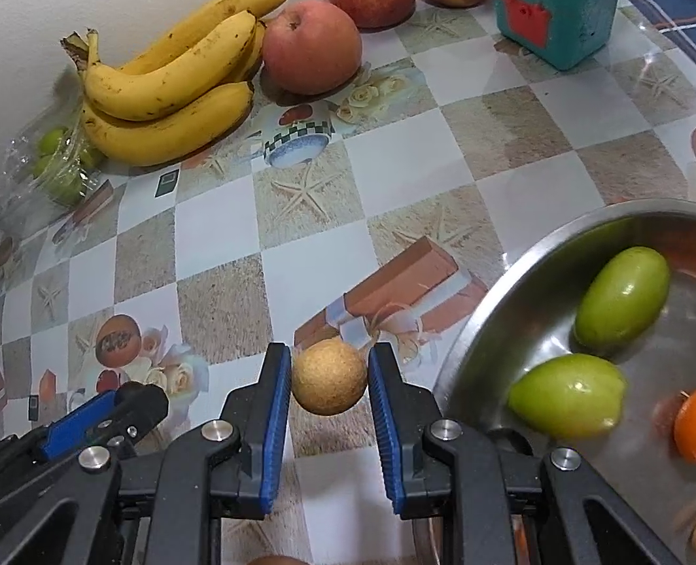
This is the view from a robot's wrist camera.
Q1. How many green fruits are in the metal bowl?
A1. Two

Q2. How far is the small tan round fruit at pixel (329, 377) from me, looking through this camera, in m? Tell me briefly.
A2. The small tan round fruit at pixel (329, 377) appears at a camera distance of 0.124 m.

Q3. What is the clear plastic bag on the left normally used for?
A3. Holding or carrying items

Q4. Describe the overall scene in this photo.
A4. A black gripper with blue pads holds a small tan round object above a table with a checkered, patterned covering. A metal bowl with green and orange fruit sits on the right, and bananas and reddish round fruit lie toward the back. There is also a clear plastic bag with green items on the left and a teal container near the top right.

